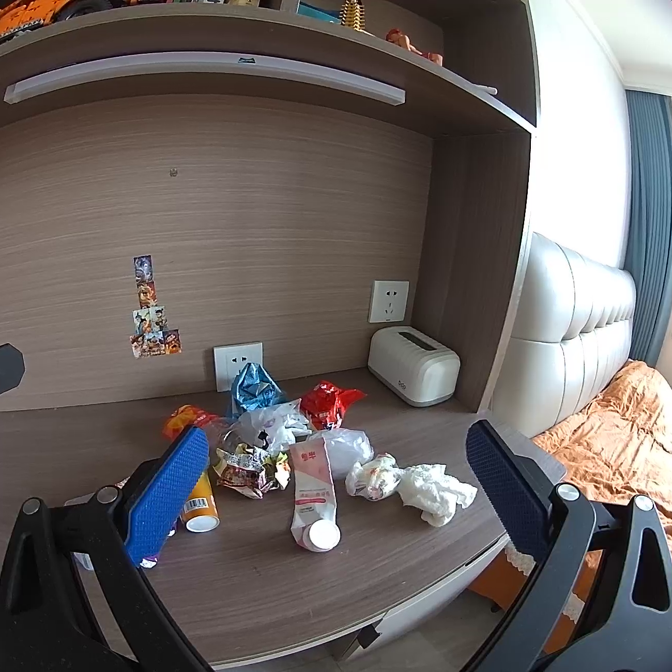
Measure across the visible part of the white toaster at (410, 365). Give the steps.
Actual span ≈ 18.2 cm
Edges: (371, 343), (454, 390)
Apparent span = √((454 − 371)² + (390 − 343)²) = 95 px
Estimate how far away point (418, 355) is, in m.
0.521
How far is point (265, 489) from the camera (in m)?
0.304
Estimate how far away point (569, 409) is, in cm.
82.4
